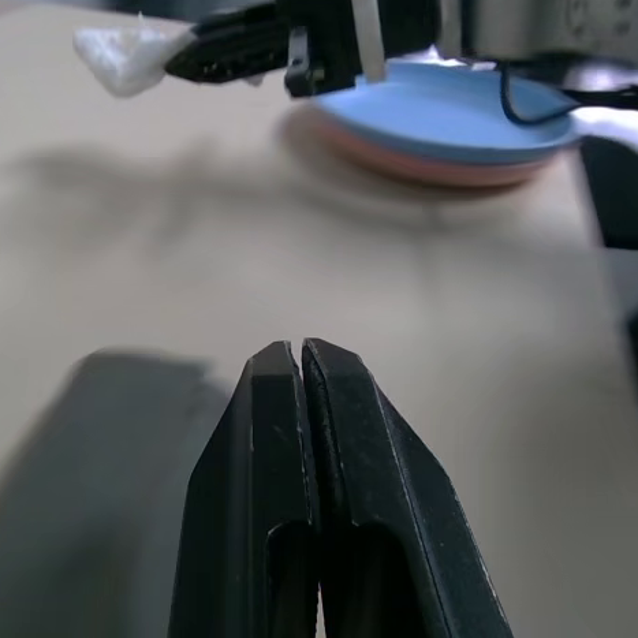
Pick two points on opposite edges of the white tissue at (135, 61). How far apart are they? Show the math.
True size ≈ 3.5 cm
Edge pixels: (133, 28), (138, 93)
Size in pixels = √((138 - 133)² + (93 - 28)²) = 65 px
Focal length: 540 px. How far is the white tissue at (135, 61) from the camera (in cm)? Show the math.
Depth = focal length · true size / size in pixels = 540 · 3.5 / 65 = 29.1 cm
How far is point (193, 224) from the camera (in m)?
0.299
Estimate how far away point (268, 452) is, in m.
0.064
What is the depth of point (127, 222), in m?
0.297
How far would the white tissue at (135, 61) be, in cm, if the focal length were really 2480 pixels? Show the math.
Depth = focal length · true size / size in pixels = 2480 · 3.5 / 65 = 133.5 cm
